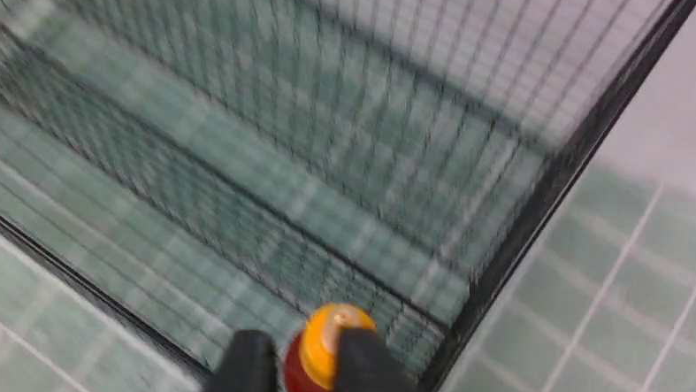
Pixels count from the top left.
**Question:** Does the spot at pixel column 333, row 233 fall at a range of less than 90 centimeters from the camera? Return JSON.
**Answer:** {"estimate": true}

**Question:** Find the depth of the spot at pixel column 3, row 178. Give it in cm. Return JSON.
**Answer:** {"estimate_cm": 52.2}

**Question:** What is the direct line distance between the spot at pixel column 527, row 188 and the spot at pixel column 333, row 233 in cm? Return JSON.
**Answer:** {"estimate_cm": 13.4}

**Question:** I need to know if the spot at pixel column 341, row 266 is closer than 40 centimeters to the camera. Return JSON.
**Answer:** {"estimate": false}

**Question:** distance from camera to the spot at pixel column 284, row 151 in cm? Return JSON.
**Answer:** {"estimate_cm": 54.5}

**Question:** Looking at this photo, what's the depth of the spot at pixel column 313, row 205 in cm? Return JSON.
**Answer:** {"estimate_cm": 53.4}

